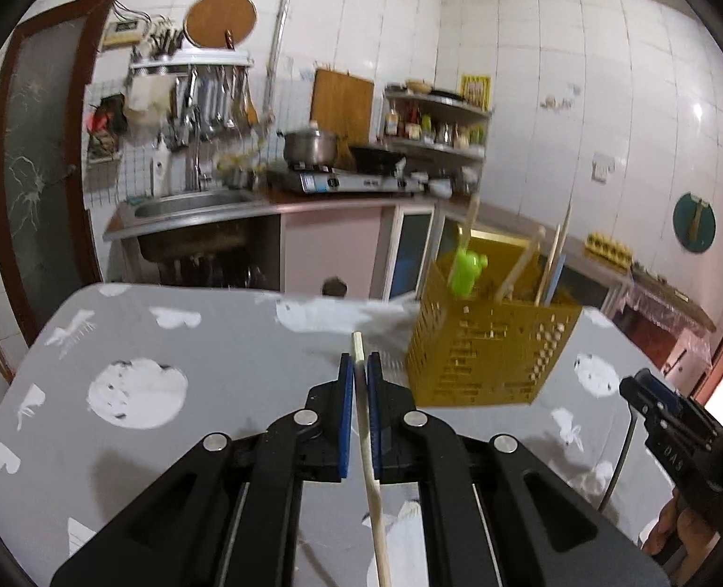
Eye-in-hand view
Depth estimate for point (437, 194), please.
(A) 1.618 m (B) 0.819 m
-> (A) 1.618 m
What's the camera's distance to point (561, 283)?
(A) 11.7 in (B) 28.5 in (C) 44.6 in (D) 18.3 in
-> (C) 44.6 in
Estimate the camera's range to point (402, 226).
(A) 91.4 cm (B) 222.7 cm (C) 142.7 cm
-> (C) 142.7 cm
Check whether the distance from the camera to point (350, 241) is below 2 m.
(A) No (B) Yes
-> (B) Yes
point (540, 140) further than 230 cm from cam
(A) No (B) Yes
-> (A) No
